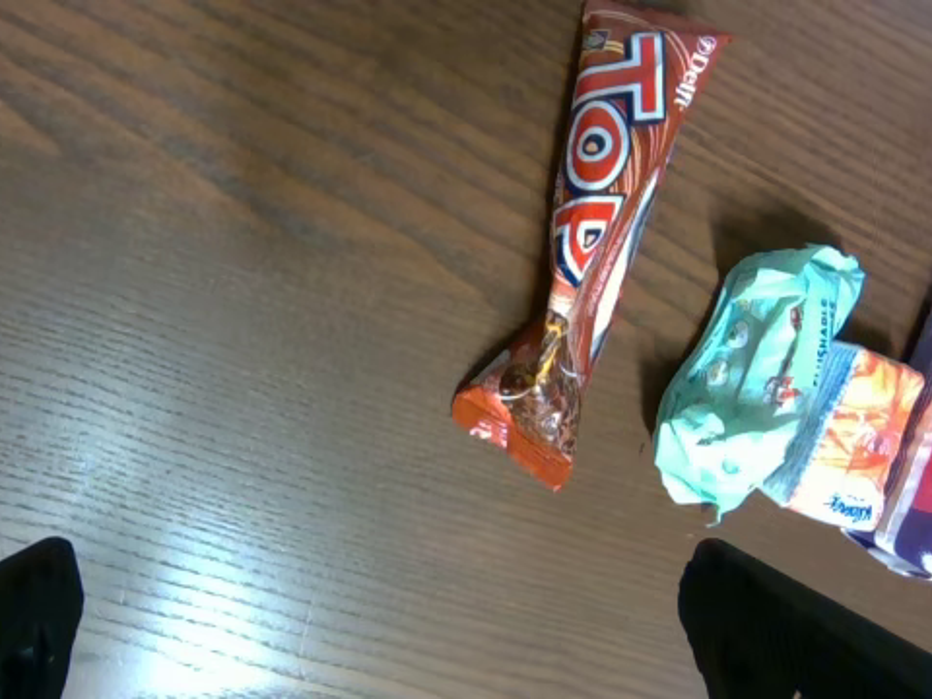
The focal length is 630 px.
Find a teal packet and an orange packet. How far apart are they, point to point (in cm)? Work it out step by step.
Teal packet: pixel (744, 387), depth ≈ 24.2 cm
Orange packet: pixel (649, 51), depth ≈ 21.5 cm
Difference across the image ≈ 12.6 cm
Depth difference = 24.2 − 21.5 = 2.7 cm
Distance = √(difference across the image² + depth difference²) = √(12.6² + 2.7²) = 12.9 cm
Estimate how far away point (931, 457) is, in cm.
26.4
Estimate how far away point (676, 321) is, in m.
0.270
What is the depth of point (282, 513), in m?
0.256
